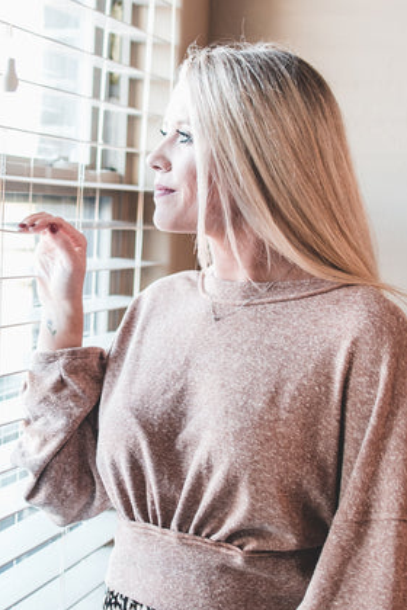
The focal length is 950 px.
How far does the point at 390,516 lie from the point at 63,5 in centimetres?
82

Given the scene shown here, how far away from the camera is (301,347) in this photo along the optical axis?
1120mm

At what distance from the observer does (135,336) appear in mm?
1286

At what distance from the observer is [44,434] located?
4.04 ft

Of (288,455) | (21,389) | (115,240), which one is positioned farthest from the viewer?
(115,240)

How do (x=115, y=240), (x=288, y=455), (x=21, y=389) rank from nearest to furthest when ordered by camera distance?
(x=288, y=455)
(x=21, y=389)
(x=115, y=240)

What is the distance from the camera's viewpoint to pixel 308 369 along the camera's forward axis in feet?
3.64

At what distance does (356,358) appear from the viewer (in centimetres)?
109

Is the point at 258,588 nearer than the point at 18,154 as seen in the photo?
Yes

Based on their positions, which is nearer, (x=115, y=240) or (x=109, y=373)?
(x=109, y=373)

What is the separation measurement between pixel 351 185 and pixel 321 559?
1.48ft

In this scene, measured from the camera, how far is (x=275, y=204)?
45.0 inches

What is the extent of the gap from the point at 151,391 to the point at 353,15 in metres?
0.94

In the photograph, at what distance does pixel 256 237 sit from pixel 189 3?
77 centimetres

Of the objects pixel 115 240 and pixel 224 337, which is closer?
pixel 224 337

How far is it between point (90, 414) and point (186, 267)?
0.64 meters

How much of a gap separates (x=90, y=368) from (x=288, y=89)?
438 mm

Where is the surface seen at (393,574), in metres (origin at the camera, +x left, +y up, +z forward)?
(-0.20, -0.29, 1.03)

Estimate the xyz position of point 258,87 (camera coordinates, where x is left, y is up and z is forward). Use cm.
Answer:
(-6, 26, 115)

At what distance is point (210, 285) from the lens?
4.10 feet

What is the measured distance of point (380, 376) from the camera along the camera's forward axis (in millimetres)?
1073

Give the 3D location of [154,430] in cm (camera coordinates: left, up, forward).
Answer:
(6, -16, 118)

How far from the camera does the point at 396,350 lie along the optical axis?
1087 mm
